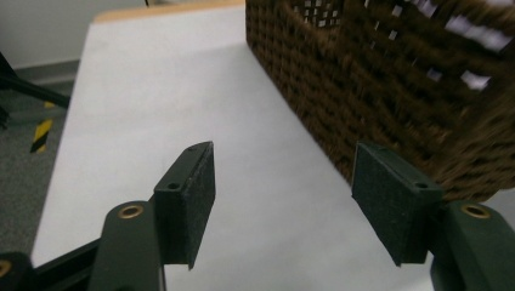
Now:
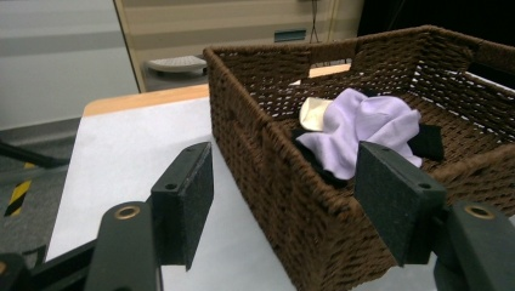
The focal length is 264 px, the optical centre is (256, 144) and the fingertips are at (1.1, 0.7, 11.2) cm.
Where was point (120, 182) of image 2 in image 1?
[140, 87]
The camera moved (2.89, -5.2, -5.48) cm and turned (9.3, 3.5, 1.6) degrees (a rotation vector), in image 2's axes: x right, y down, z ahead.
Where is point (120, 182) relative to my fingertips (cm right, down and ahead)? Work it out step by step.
In image 1: (140, 87)
Lens distortion: small
Corrected for the turn = (140, 87) rotated by (-9.3, -3.5, -1.6) degrees = (122, 133)
Shift in y = 133 - 182 = -49 px
Pixels from centre = 133 - 144 = -11 px
Depth = (focal length · move down - pixels from centre · move ahead) / shift = (264 · (-5.2) - (-11) · (-5.48)) / (-49) = (-1372.8 - 60.28) / (-49) = -1433.08 / (-49) = 29.2 cm
Right of the camera ≈ -15.2 cm
Down from the camera ≈ 4.2 cm
Offset = (right, down, depth) - fingertips = (-15.2, 4.2, 29.2) - (1.1, 0.7, 11.2) = (-16.3, 3.5, 18.0) cm
Between the fingers? no
